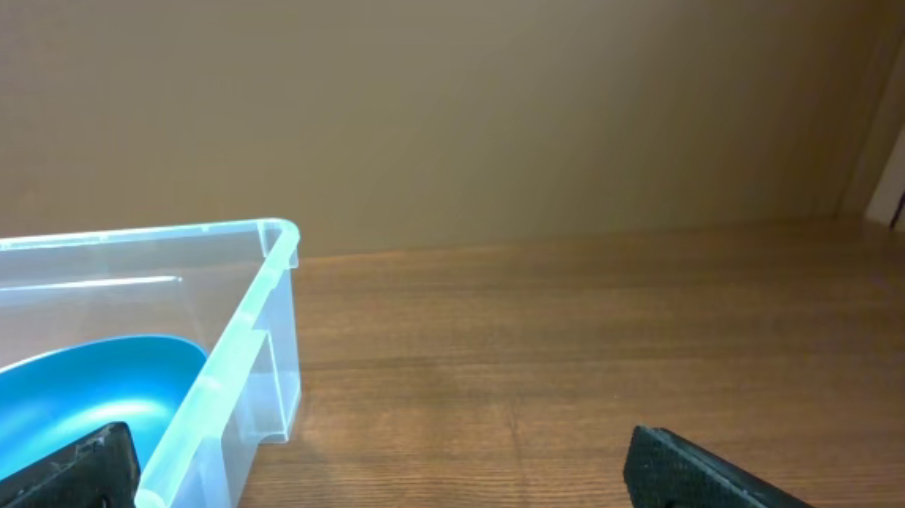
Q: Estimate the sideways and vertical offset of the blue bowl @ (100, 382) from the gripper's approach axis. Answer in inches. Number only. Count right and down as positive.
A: -8.1, 6.0
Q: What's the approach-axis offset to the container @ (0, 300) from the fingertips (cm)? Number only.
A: 28.1
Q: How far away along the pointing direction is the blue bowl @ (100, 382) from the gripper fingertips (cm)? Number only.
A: 21.3
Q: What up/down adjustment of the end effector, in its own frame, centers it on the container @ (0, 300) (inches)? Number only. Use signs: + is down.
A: 4.9
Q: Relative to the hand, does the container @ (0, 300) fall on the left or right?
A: left
